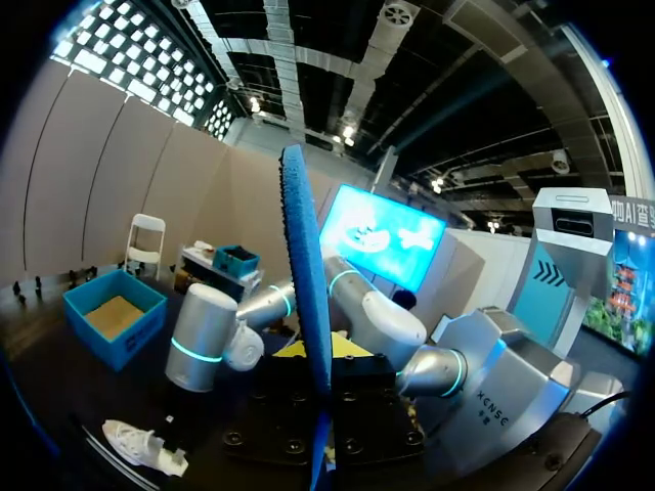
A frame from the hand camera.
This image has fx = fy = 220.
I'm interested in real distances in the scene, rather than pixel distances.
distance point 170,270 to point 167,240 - 53 cm
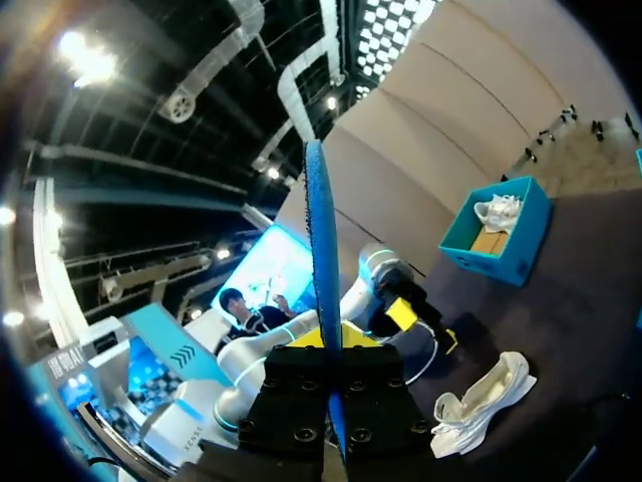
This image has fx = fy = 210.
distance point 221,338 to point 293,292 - 152 cm
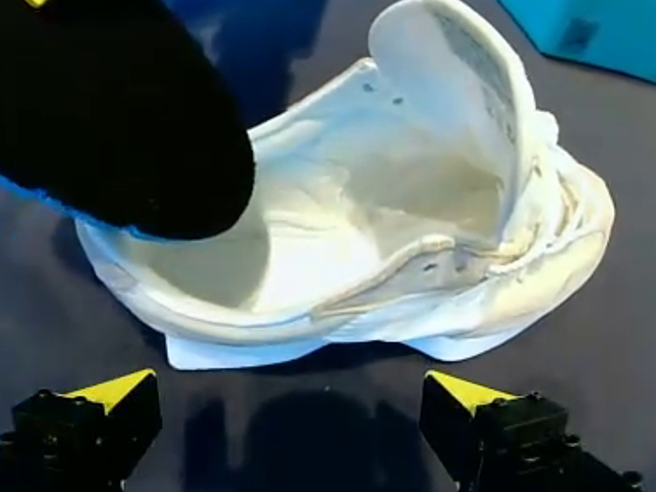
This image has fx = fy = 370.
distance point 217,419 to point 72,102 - 17 cm
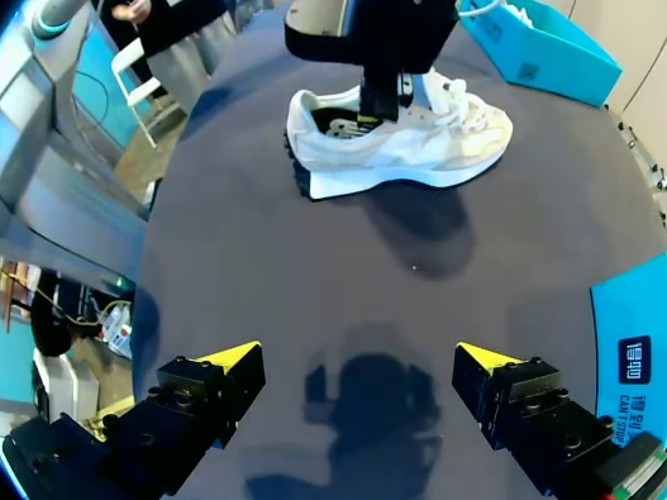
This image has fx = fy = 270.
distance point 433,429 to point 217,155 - 48 cm
